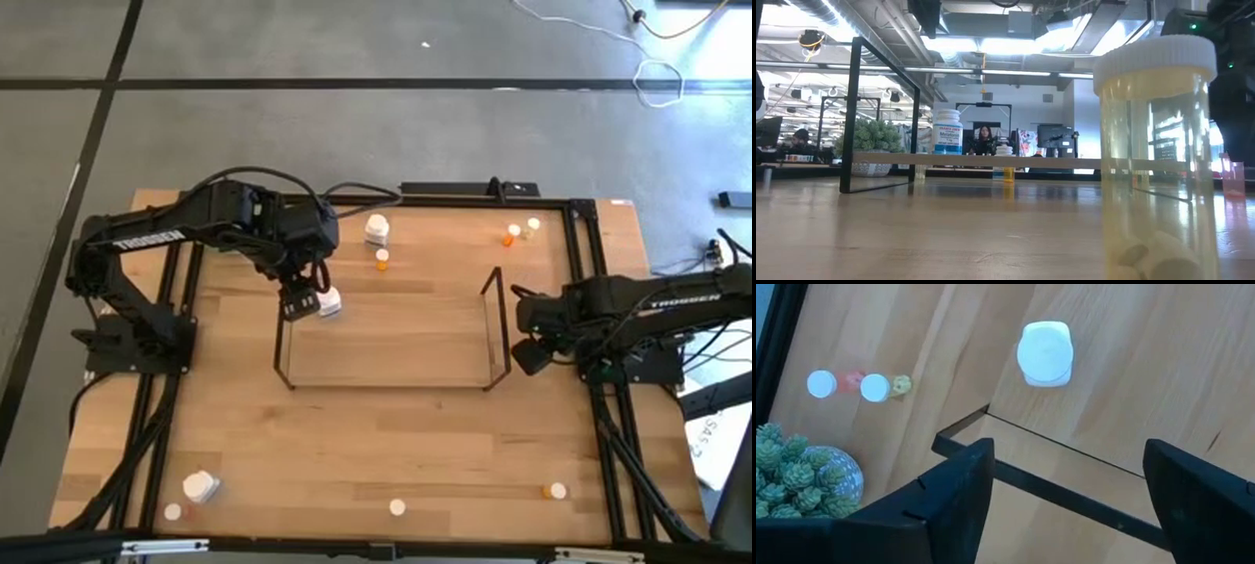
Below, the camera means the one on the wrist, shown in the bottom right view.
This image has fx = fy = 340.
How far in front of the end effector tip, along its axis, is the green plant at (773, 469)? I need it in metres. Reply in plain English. 0.161 metres more.
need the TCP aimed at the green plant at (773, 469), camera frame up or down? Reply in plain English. Head down to aim at the green plant at (773, 469).
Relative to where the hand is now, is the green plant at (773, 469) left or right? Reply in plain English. Left.
